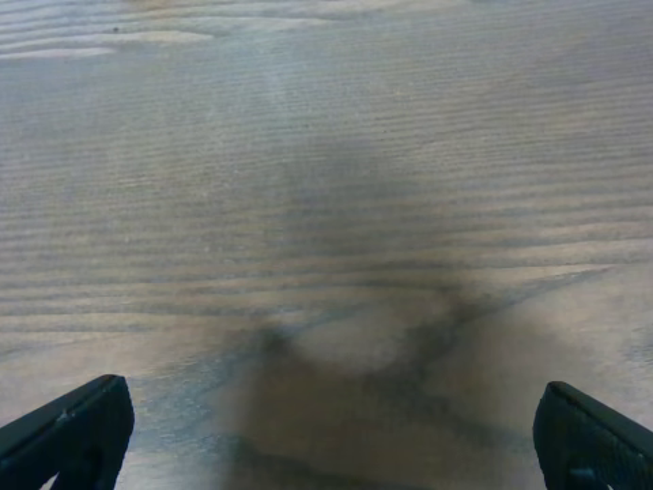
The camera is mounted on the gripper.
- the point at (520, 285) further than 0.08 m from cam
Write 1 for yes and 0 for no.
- 1
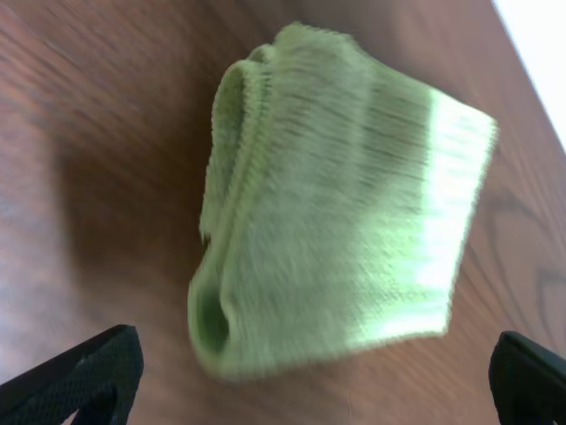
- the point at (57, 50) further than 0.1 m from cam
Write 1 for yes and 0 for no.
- 1
